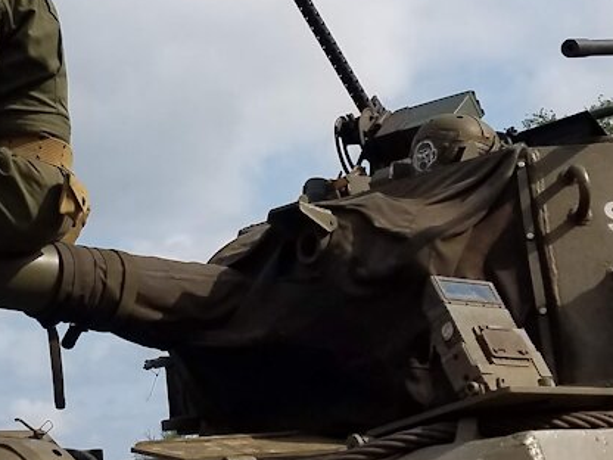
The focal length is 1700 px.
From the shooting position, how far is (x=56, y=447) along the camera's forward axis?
3.85 m

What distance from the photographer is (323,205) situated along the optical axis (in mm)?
5693

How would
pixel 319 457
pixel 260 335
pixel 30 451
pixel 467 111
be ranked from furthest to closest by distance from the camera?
pixel 467 111
pixel 260 335
pixel 319 457
pixel 30 451

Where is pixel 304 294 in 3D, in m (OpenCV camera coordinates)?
(-0.01, 0.21, 5.63)

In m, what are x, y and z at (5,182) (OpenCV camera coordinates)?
(-0.90, -0.14, 4.99)

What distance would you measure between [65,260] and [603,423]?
1861mm

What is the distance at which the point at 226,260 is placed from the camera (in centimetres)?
600

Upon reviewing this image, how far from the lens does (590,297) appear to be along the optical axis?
5.60 metres

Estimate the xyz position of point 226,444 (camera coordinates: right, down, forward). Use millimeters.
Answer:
(-253, 669, 5330)

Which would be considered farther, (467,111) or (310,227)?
(467,111)

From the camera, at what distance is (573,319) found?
220 inches

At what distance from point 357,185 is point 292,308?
1361 millimetres

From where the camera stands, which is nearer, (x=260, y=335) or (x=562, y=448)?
(x=562, y=448)

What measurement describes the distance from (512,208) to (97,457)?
5.57 feet

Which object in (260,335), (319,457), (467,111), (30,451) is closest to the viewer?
(30,451)

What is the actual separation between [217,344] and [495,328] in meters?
1.06

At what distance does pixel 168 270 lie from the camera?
5677 millimetres

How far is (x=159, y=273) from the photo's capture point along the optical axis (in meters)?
5.62

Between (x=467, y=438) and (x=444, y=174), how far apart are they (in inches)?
75.6

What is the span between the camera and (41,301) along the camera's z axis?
5.32m

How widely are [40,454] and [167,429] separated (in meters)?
2.91

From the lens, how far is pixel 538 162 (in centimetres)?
579
